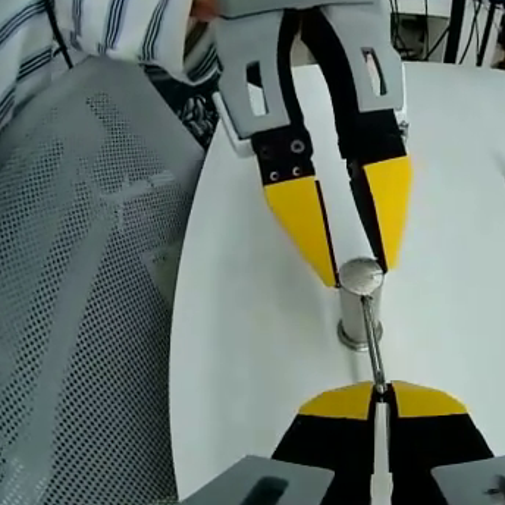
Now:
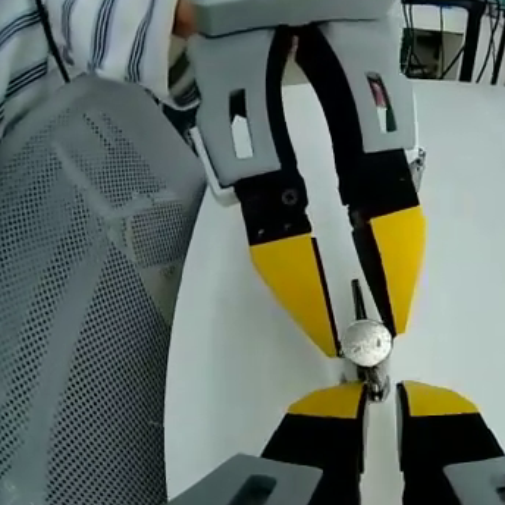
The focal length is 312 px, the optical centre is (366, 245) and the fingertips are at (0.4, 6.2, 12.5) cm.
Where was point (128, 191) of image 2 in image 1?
[129, 172]
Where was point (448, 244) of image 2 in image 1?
[432, 207]
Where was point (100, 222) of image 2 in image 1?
[103, 201]
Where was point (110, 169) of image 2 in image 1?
[113, 151]
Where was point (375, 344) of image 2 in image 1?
[368, 278]
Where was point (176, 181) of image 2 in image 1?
[174, 162]
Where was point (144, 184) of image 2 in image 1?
[144, 164]
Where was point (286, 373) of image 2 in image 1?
[288, 330]
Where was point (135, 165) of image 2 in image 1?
[136, 146]
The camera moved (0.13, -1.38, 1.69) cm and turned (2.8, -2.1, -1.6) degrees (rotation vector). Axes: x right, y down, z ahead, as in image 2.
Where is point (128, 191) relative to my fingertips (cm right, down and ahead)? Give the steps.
In image 1: (129, 172)
Lens distortion: too large to triangulate
Depth ≈ 19.6 cm
Right of the camera ≈ -19.4 cm
Down from the camera ≈ -4.4 cm
Offset = (right, down, depth) - fingertips = (-19.4, -4.4, 19.6) - (0.4, 6.2, 12.5) = (-19.8, -10.6, 7.1) cm
Would the fingertips close on that exact spot? no
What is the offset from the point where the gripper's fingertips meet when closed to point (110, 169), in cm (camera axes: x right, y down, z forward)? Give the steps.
In image 1: (113, 151)
Lens distortion: too large to triangulate
Depth ≈ 18.0 cm
Right of the camera ≈ -20.4 cm
Down from the camera ≈ -6.1 cm
Offset = (right, down, depth) - fingertips = (-20.4, -6.1, 18.0) - (0.4, 6.2, 12.5) = (-20.8, -12.3, 5.5) cm
Would the fingertips close on that exact spot? no
